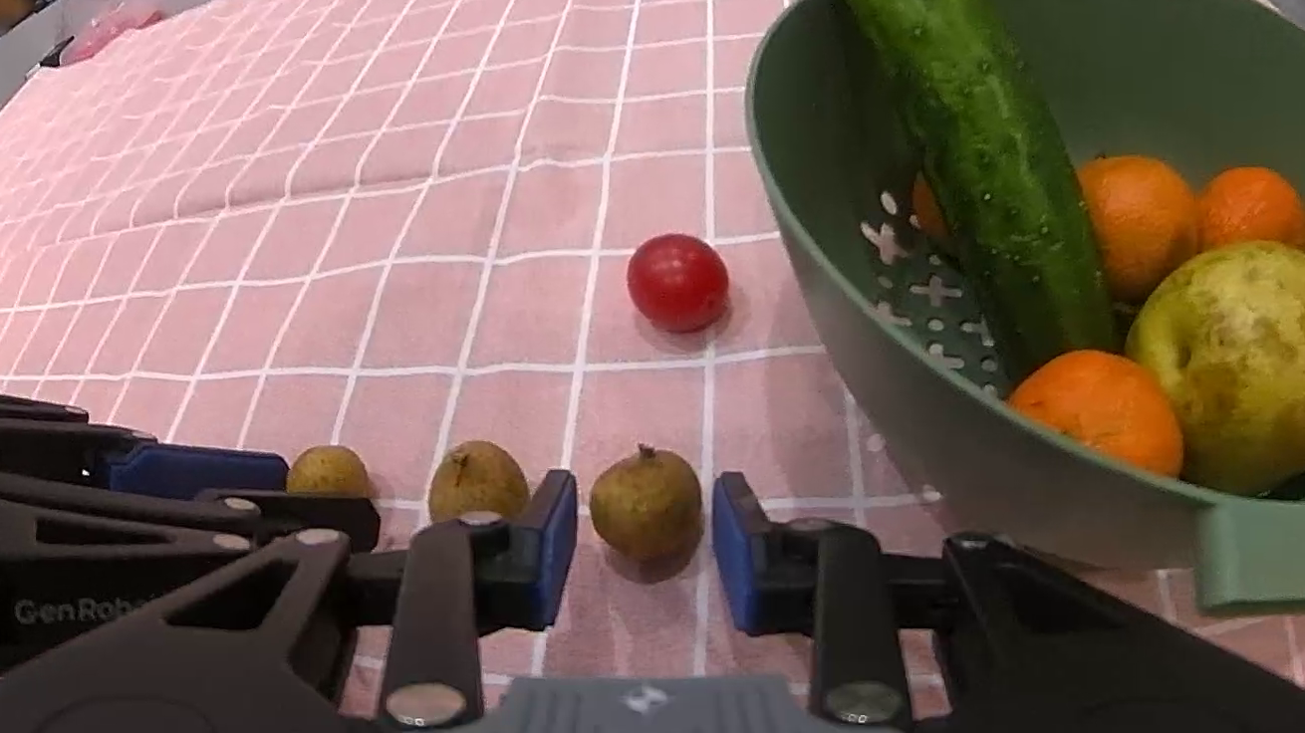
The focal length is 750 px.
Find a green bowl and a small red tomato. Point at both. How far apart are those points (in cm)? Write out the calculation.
Green bowl: at (1156, 61), depth: about 19.7 cm
Small red tomato: at (678, 282), depth: about 21.2 cm
Offset across the image: about 17.9 cm
Depth offset = 21.2 - 19.7 = 1.5 cm
Distance = sqrt(offset across the image^2 + depth offset^2) = sqrt(17.9^2 + 1.5^2) = 18.0 cm
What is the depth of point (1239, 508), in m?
0.077
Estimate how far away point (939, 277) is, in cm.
22.1
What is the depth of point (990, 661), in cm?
6.3
